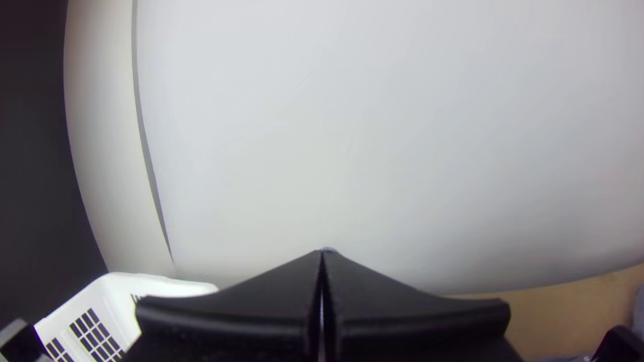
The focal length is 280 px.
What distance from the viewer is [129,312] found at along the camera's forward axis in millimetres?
440

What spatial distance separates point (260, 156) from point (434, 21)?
1.256 ft

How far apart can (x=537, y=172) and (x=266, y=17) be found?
0.54 metres

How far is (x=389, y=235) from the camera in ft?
1.53

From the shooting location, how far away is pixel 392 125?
418mm

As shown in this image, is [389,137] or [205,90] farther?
[205,90]

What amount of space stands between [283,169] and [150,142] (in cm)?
37.5

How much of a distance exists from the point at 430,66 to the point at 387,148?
149 millimetres

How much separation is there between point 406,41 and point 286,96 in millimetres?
220

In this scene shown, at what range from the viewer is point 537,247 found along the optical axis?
15.32 inches

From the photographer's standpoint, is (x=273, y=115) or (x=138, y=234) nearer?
(x=273, y=115)

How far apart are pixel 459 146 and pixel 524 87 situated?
15.6cm

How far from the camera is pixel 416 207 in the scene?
1.444ft

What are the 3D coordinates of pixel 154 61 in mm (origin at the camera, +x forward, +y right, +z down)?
(521, -394, -286)

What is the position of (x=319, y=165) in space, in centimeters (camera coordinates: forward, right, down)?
(47.1, -0.4, -2.6)

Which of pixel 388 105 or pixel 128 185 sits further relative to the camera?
pixel 128 185

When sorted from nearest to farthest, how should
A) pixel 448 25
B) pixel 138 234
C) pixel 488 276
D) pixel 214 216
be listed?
pixel 448 25 < pixel 488 276 < pixel 214 216 < pixel 138 234

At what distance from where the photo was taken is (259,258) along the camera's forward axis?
1.862 feet

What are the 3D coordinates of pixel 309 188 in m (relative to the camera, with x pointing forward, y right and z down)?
(0.488, -0.023, 0.014)

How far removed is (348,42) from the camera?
401 millimetres

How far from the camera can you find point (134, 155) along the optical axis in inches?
24.36

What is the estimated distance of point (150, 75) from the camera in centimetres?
53.4

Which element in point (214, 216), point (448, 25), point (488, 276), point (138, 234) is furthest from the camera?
point (138, 234)
